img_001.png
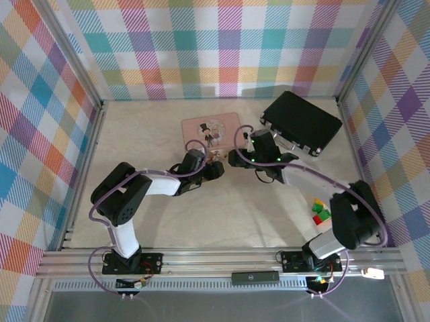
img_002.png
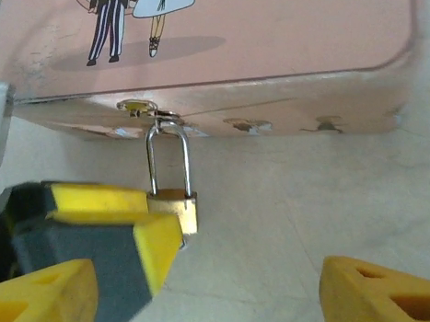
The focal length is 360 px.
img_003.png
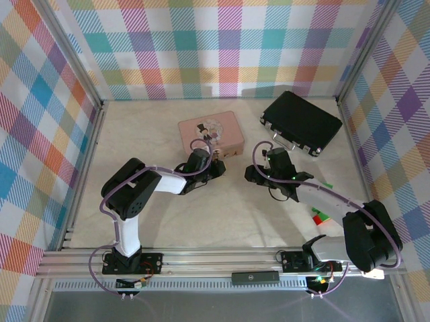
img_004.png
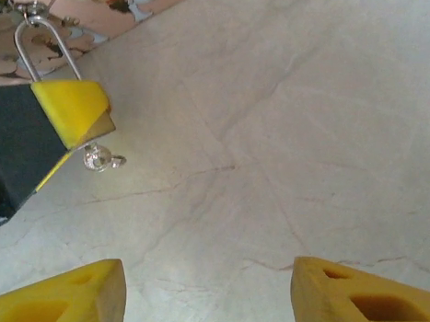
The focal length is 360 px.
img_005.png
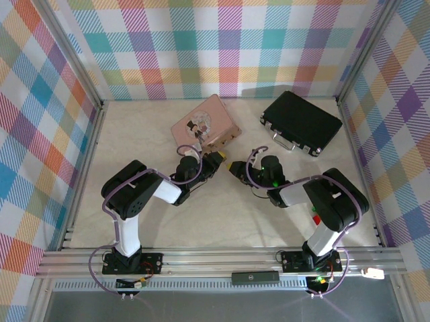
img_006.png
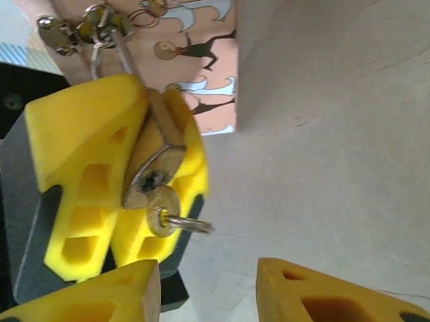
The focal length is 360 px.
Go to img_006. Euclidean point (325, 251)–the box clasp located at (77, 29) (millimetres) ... 147
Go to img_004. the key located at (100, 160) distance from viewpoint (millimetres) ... 215
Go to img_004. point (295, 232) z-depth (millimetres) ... 166
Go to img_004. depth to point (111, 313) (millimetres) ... 83
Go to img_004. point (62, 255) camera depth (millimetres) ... 239
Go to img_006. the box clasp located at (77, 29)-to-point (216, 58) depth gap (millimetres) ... 32
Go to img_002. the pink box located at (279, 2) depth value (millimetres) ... 144
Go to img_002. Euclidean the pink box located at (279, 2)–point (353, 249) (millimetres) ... 132
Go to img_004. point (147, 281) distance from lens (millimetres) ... 204
